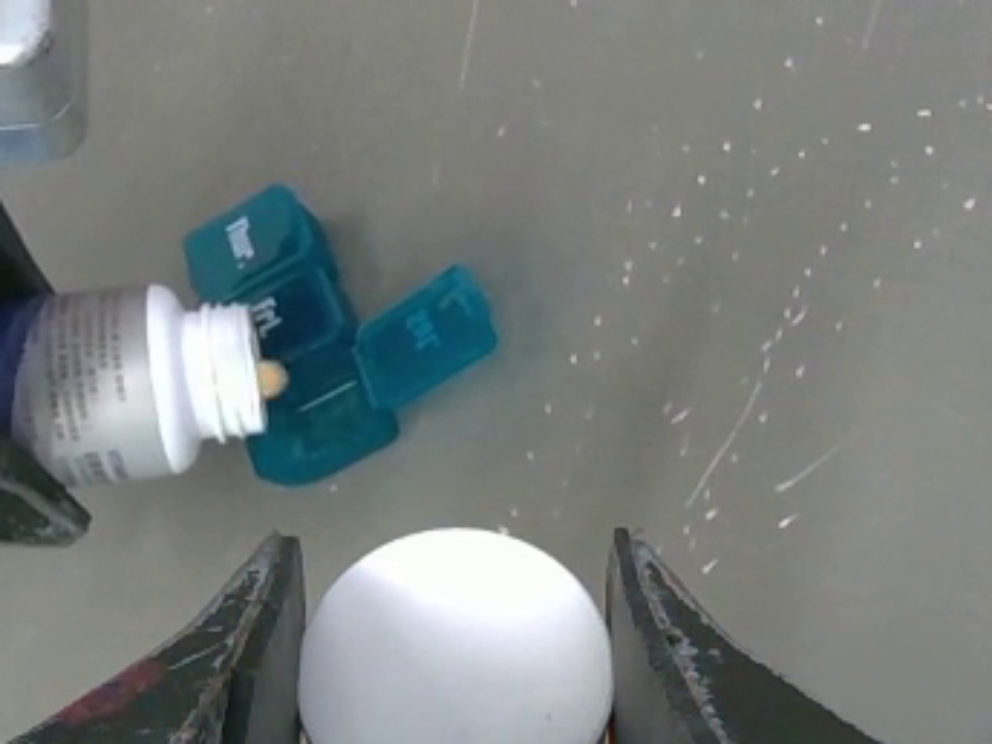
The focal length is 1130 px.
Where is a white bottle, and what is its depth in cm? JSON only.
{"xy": [111, 384], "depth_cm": 27.7}
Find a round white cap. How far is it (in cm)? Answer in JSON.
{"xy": [457, 676], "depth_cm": 13.2}
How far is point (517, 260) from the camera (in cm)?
33.6
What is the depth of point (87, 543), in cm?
35.7
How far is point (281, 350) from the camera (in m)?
0.33
